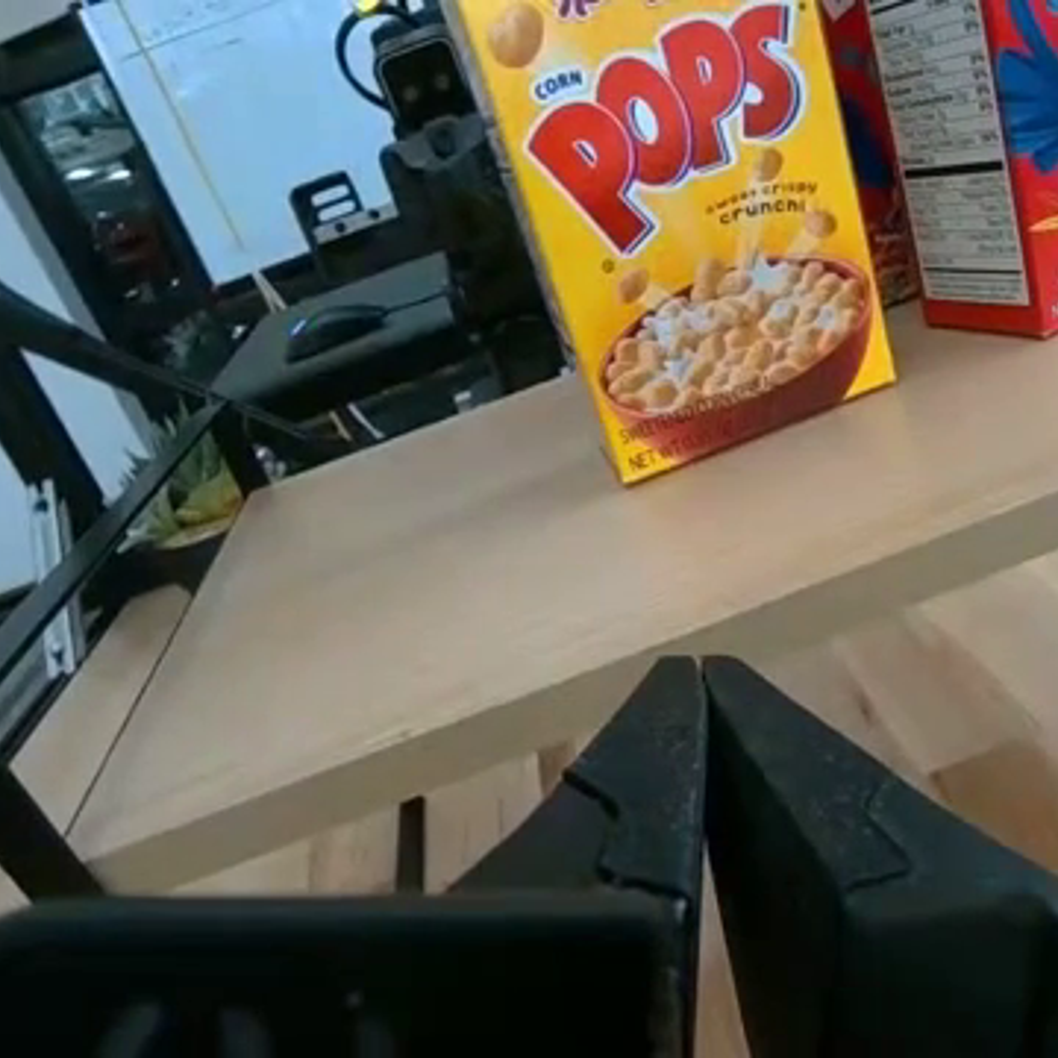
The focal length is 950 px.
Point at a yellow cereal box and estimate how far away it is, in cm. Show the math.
Location: (662, 104)
Opposite edges: (532, 246), (842, 136)
Size in the image = sqrt((842 - 532)**2 + (246 - 136)**2) = 329 px
Physical size ~ 7.2 cm
Distance from the camera = focal length * physical size / size in the image = 950 * 7.2 / 329 = 20.8 cm
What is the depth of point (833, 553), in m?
0.172
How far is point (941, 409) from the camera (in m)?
0.211
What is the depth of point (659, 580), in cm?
18.4
